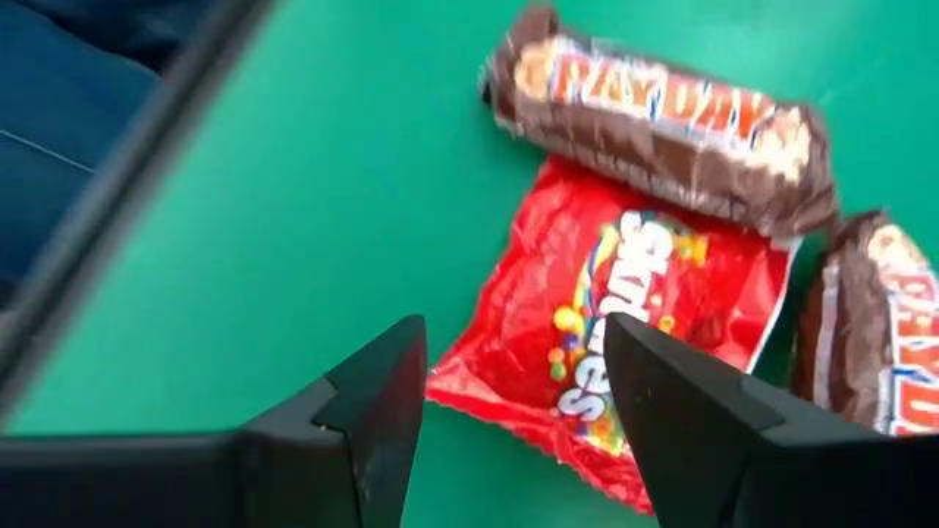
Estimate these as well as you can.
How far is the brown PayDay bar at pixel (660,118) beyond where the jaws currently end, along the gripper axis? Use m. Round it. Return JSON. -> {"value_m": 0.03}
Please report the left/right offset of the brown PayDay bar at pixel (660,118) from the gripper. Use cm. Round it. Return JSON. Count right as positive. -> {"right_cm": 4}
